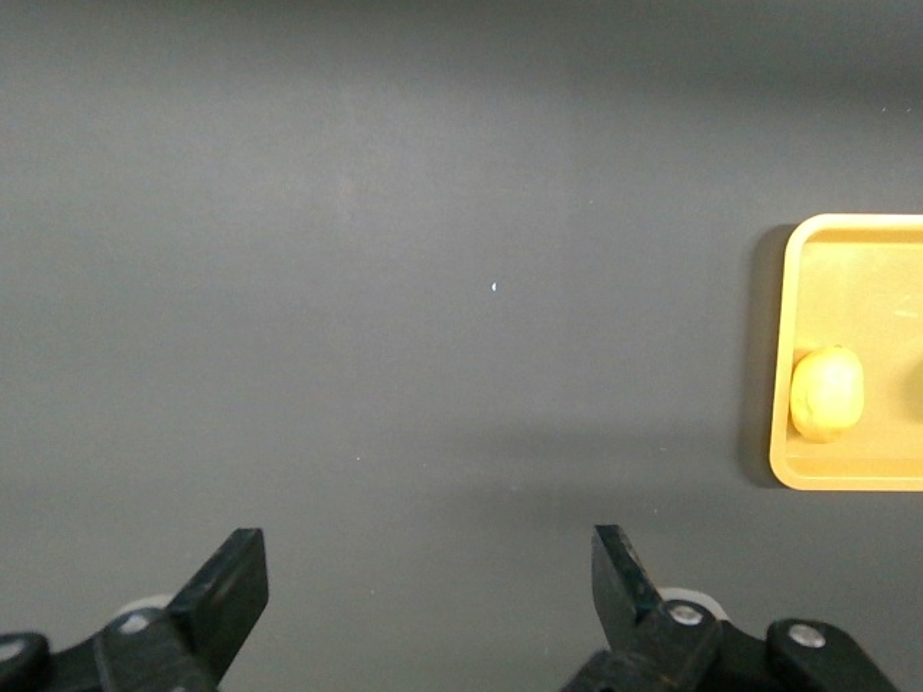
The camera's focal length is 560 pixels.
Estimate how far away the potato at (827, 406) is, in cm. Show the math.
Actual span: about 8.9 cm
Opposite edges: (827, 348), (827, 441)
Apparent span = 441 - 348 = 93 px
Distance = focal length * actual span / apparent span = 560 * 8.9 / 93 = 53.6 cm
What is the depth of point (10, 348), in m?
0.556
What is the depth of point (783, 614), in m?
0.592
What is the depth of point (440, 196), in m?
0.537
